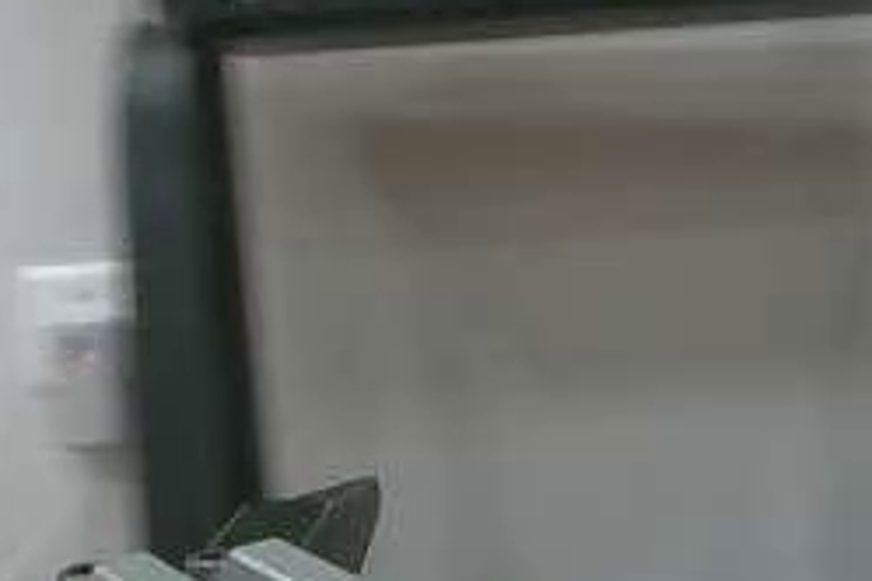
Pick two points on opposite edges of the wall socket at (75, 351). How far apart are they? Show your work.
Physical size ≈ 12.3 cm
Edges: (75, 264), (75, 446)
Apparent size = 446 − 264 = 182 px
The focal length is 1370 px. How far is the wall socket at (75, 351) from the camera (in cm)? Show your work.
Depth = focal length × physical size / apparent size = 1370 × 12.3 / 182 = 92.6 cm
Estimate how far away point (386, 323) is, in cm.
98.0
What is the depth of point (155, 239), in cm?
70.1
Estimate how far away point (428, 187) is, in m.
0.977
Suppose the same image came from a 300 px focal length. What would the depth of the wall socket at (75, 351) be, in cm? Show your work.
Depth = focal length × physical size / apparent size = 300 × 12.3 / 182 = 20.3 cm
